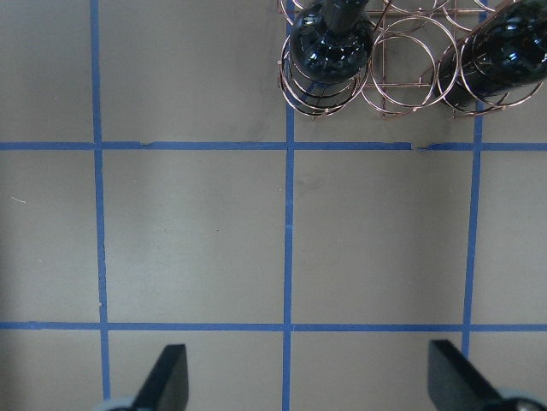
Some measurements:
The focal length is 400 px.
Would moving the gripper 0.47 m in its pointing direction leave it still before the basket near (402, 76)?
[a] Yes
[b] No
b
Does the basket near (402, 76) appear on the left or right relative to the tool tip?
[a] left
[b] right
b
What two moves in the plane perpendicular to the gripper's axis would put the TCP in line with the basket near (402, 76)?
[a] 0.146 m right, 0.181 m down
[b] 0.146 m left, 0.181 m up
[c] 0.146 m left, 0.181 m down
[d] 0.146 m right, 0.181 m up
d
